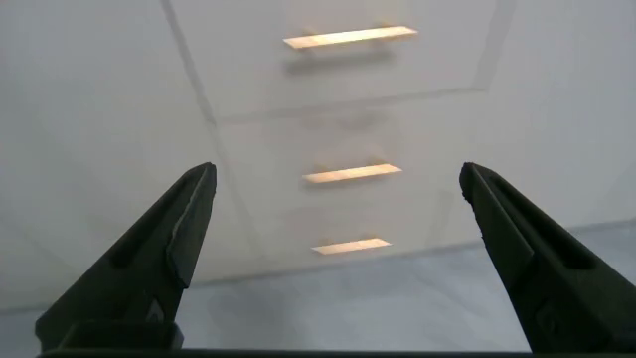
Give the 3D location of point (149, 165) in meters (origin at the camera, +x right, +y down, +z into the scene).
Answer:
(-0.265, -0.019, 0.515)

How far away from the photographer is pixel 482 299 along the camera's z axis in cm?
73.3

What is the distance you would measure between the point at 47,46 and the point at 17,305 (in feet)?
2.275

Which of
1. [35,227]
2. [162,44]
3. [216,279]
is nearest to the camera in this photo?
[162,44]

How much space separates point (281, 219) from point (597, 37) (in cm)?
59.6

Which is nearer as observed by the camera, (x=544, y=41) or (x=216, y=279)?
(x=544, y=41)

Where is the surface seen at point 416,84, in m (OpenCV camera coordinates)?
(0.148, -0.138, 0.480)

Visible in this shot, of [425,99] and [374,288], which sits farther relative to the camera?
[374,288]

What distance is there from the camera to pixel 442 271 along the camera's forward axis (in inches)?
30.76

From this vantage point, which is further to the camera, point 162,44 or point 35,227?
point 35,227

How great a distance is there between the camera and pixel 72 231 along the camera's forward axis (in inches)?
23.60

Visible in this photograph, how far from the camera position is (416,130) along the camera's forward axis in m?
0.548

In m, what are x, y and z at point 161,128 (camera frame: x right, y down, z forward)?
(-0.224, -0.070, 0.469)

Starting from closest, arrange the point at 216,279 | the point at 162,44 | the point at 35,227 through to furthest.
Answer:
the point at 162,44
the point at 35,227
the point at 216,279

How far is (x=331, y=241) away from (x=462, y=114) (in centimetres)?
39.3

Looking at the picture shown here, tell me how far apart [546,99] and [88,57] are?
2.213ft

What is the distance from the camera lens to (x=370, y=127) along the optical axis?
52.5cm

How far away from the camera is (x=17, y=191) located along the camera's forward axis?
1.676 feet

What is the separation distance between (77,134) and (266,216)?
0.338m

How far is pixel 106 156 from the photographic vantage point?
489 mm

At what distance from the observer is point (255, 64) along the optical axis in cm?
41.9

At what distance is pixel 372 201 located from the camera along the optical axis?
0.667 metres

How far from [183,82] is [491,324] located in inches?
29.88
